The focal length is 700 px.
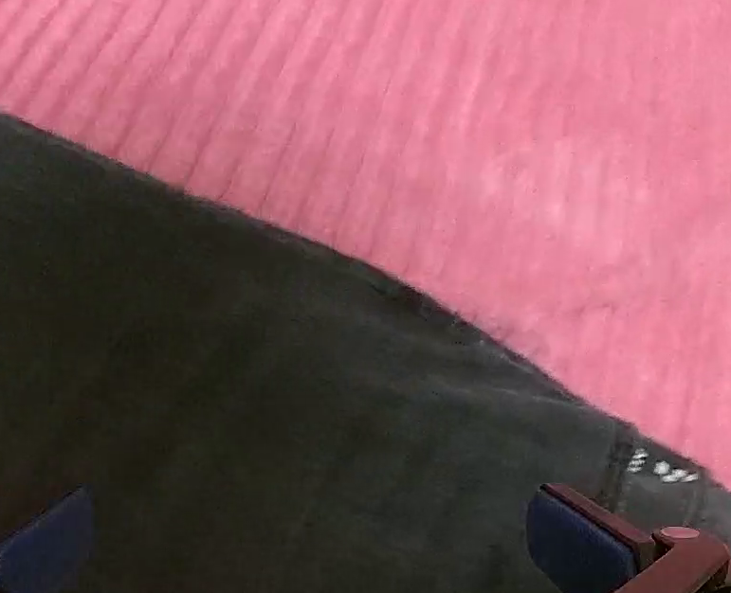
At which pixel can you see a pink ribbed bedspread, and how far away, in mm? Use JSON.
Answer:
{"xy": [494, 43], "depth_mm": 386}

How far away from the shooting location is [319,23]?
14.17 inches

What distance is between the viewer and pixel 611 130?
386 mm

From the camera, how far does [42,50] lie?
0.317m

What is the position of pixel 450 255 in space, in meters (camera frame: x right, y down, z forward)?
(0.041, -0.020, 0.332)

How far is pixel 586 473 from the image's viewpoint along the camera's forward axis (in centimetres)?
29.5

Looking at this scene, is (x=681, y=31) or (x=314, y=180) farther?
(x=681, y=31)

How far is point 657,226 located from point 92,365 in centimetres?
30.1

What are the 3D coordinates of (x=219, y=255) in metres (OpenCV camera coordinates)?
(-0.062, -0.018, 0.294)

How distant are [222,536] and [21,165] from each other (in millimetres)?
186

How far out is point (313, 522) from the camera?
0.859ft

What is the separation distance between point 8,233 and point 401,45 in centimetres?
22.7

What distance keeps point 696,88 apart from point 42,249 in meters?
0.406

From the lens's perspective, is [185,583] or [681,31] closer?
[185,583]

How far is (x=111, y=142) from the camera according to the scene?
1.012ft

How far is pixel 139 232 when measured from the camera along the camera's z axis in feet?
0.949

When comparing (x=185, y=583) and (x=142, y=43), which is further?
(x=142, y=43)

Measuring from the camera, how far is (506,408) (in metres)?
0.298
